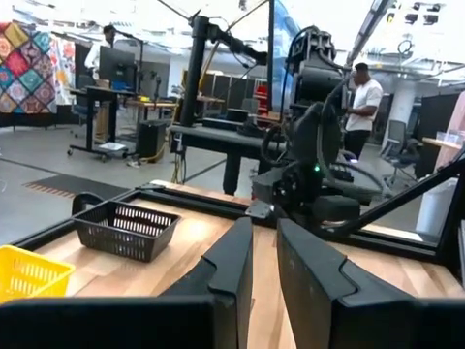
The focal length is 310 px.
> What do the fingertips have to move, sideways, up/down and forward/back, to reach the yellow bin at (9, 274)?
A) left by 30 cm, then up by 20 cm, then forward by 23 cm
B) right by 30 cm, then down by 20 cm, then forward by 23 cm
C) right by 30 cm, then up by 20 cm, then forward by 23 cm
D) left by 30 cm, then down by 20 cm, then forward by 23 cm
D
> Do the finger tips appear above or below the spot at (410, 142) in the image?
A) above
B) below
B
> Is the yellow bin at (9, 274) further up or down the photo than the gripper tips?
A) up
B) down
B
